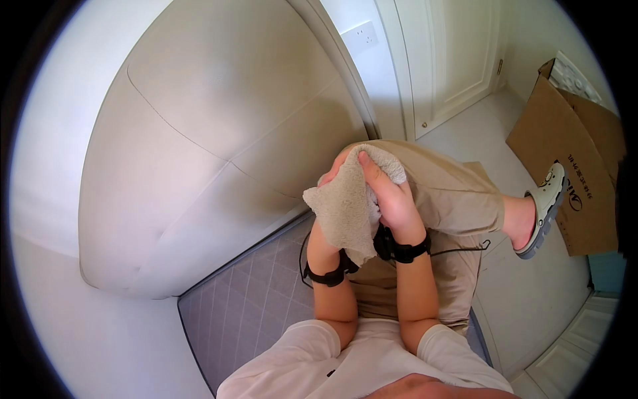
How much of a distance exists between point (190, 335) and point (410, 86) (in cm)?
168.9

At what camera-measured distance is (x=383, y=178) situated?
0.21 metres

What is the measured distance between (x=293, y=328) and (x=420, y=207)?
347 millimetres

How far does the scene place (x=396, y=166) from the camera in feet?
0.68

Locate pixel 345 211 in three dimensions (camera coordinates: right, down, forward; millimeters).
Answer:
(26, 5, 206)

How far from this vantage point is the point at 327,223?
0.22m

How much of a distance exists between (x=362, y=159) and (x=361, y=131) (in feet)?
0.94

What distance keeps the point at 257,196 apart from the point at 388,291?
14.78 inches

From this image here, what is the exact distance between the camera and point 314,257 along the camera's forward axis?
0.935ft

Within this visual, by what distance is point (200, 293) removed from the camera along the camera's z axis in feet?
2.81

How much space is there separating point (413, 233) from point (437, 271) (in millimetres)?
243

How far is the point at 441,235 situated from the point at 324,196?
0.35 metres

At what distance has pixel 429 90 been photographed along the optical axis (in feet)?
2.25

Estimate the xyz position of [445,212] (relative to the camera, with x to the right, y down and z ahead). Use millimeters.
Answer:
(246, 11, 348)

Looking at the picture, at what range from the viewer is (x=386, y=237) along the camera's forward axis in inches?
12.28

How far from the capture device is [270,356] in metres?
0.23

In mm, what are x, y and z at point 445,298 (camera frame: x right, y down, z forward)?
(291, 213, 373)

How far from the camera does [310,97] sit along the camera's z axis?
30.6cm
